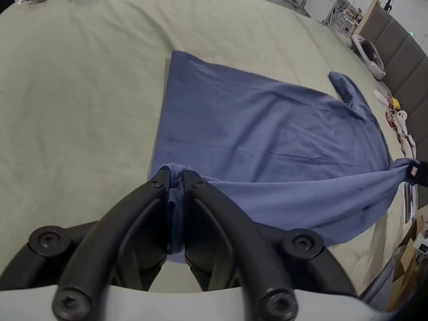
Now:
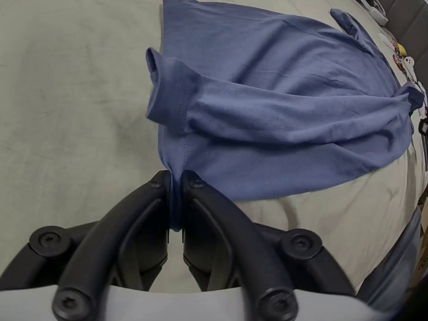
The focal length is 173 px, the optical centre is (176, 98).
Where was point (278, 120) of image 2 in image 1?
[252, 208]
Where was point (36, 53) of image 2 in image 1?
[38, 94]
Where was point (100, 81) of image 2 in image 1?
[98, 147]
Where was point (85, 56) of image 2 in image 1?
[85, 114]
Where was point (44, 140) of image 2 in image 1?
[43, 191]
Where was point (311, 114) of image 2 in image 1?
[285, 201]
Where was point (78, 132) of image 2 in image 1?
[75, 193]
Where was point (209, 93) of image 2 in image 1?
hidden
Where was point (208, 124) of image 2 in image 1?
hidden
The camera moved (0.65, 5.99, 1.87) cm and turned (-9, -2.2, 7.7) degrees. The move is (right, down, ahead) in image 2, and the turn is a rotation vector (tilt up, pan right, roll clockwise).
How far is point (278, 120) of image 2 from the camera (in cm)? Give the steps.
In image 1: (252, 208)
Lens distortion: too large to triangulate
Depth ≈ 14.0 cm
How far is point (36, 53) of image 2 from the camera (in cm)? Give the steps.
In image 1: (38, 94)
Lens distortion: too large to triangulate
Depth ≈ 21.4 cm
